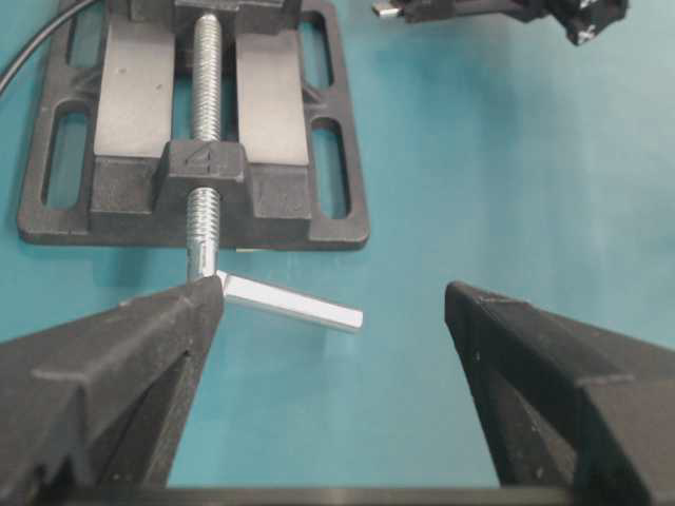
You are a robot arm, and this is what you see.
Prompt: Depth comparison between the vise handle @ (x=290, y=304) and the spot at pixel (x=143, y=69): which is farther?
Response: It would be the spot at pixel (x=143, y=69).

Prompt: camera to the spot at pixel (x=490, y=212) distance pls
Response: Estimated at 363 mm.

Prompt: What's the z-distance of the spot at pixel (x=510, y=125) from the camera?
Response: Estimated at 407 mm.

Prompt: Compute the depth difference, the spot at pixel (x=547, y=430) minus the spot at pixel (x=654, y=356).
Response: 27 mm.

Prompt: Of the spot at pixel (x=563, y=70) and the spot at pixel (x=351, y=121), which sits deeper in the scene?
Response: The spot at pixel (x=563, y=70), it's more distant.

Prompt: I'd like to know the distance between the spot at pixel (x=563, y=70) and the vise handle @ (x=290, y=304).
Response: Straight line: 287 mm.

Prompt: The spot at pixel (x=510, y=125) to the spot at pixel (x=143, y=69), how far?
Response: Just about 216 mm.

